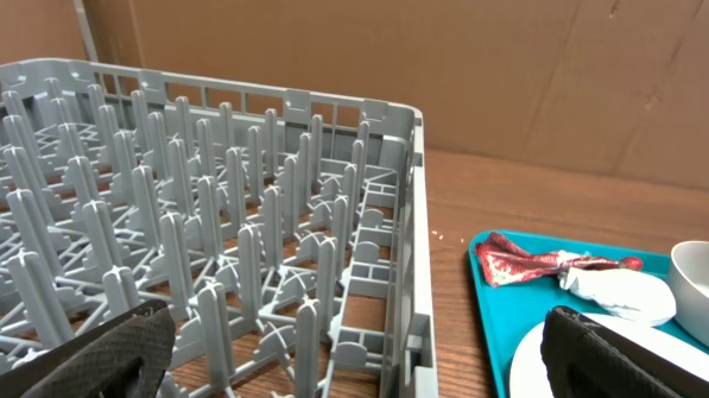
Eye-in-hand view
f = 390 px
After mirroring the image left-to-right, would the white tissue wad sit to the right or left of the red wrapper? left
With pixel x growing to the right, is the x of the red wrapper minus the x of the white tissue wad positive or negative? negative
